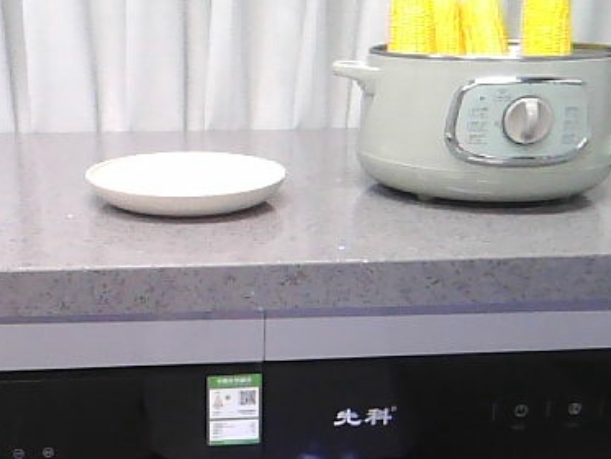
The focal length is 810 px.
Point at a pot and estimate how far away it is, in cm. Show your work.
Pixel: (467, 128)
Endpoints: (494, 57), (495, 201)
Apparent size = √((495 − 494)² + (201 − 57)²) = 144 px
Actual size ≈ 12.4 cm
Depth = focal length × actual size / apparent size = 810 × 12.4 / 144 = 69.8 cm
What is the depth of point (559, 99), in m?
0.688
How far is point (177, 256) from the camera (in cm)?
63.5
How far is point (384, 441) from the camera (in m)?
0.695
